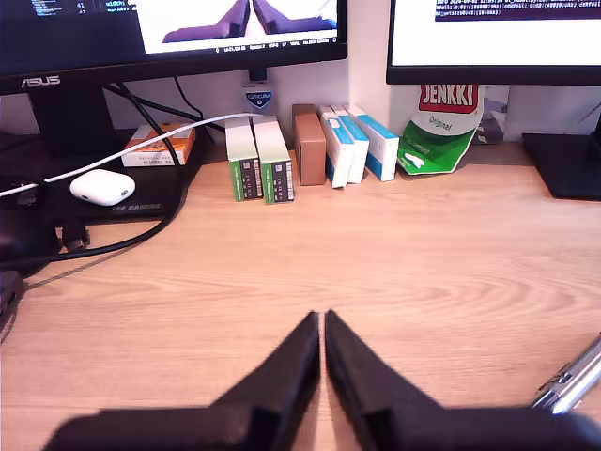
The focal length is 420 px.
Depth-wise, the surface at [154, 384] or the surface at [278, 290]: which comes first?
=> The surface at [154, 384].
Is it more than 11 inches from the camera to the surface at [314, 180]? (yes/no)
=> Yes.
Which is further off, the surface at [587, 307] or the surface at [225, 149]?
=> The surface at [225, 149].
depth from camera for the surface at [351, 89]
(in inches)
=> 22.9 inches.
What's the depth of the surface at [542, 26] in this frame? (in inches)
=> 16.0 inches.
